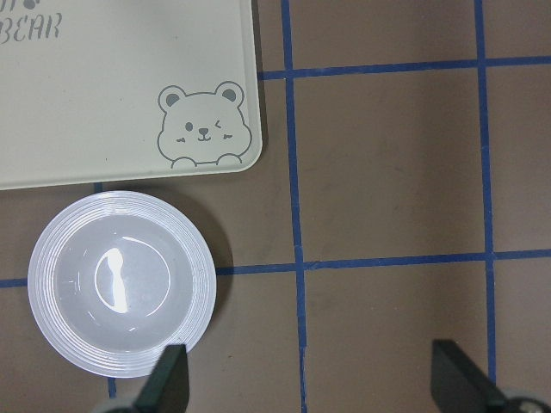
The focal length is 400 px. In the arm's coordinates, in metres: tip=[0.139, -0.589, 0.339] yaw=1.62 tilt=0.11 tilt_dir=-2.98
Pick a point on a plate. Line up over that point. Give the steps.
Plate: pixel (123, 275)
Going straight down, the gripper lands at: (291, 258)
Offset right in the picture ≈ -0.209 m
Offset up in the picture ≈ -0.018 m
Picture right, in the arm's axes = (cos(yaw), sin(yaw)) = (cos(1.62), sin(1.62)) = (-0.049, 0.999)
Picture up, in the arm's axes = (-sin(yaw), cos(yaw)) = (-0.999, -0.049)
Move = offset right × picture right + offset up × picture up = -0.209 × (-0.049, 0.999) + (-0.018) × (-0.999, -0.049) = (0.028, -0.208) m
New position = tip + move = (0.139, -0.589) + (0.028, -0.208) = (0.167, -0.797) m
Length of the move = √(0.028² + (-0.208)²) = 0.210 m
Lined up already (within 0.02 m)? 0.210 ≥ 0.02, so no
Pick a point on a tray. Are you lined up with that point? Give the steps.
Tray: pixel (121, 89)
Going straight down, the gripper lands at: (291, 258)
Offset right in the picture ≈ -0.204 m
Offset up in the picture ≈ 0.211 m
Picture right, in the arm's axes = (cos(yaw), sin(yaw)) = (cos(1.62), sin(1.62)) = (-0.049, 0.999)
Picture up, in the arm's axes = (-sin(yaw), cos(yaw)) = (-0.999, -0.049)
Move = offset right × picture right + offset up × picture up = -0.204 × (-0.049, 0.999) + 0.211 × (-0.999, -0.049) = (-0.201, -0.214) m
New position = tip + move = (0.139, -0.589) + (-0.201, -0.214) = (-0.062, -0.803) m
Length of the move = √((-0.201)² + (-0.214)²) = 0.294 m
Lined up (within 0.02 m)? 0.294 ≥ 0.02, so no
